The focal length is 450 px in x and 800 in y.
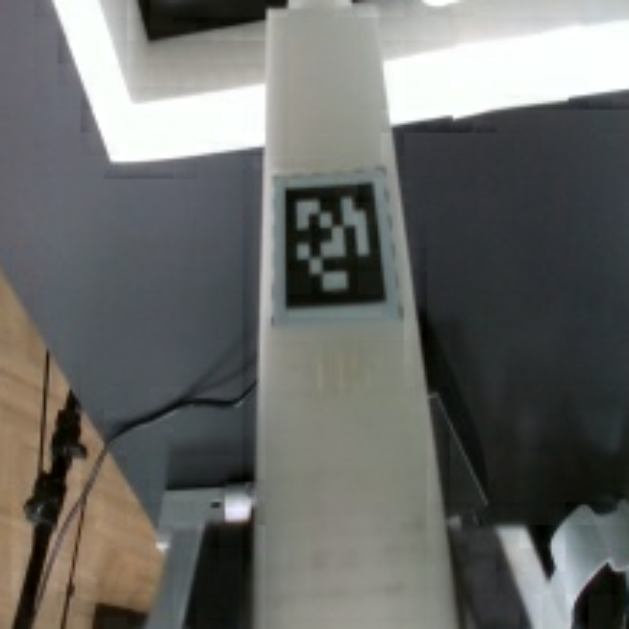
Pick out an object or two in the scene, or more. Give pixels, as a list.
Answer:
- held leg [341,399]

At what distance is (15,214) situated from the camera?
305 mm

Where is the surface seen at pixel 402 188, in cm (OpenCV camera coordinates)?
(5.4, -4.3, 27.8)

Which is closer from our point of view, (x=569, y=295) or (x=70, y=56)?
(x=70, y=56)

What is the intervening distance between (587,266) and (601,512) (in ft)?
0.645

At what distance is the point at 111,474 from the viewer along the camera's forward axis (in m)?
1.881

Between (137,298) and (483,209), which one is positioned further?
(137,298)

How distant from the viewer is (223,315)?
0.343 m

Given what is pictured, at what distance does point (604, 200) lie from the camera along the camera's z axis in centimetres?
27.5

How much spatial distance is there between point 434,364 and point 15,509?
93.26 inches

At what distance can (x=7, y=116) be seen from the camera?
0.881 feet

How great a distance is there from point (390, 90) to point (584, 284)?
182mm

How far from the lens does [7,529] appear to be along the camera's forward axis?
221.5 cm

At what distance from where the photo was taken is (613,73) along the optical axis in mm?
201

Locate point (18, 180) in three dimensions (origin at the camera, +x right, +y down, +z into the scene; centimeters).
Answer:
(-18.8, -4.8, 29.1)

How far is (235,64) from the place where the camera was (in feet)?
0.720
